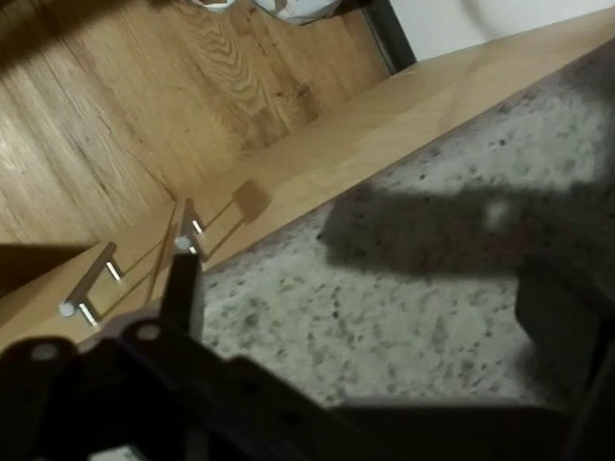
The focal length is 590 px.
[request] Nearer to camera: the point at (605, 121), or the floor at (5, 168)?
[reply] point at (605, 121)
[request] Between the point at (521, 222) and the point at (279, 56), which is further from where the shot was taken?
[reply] point at (279, 56)
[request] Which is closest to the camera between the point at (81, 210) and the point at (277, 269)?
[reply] point at (277, 269)
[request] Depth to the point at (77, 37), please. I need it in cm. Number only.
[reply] 99.0
